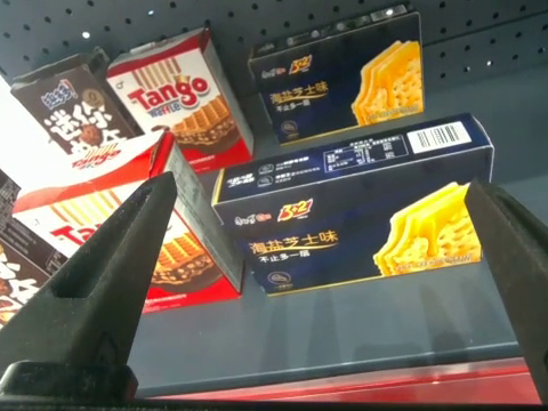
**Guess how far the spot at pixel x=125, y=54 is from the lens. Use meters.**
0.372 m

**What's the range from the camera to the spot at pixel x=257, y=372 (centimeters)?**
25.5 cm

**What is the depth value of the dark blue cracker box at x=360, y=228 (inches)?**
9.2 in

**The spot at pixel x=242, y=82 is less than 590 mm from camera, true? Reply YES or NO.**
YES

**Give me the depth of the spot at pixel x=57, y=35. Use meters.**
0.375 m

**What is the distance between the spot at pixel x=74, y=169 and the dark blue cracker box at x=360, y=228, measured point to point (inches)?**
7.1 in

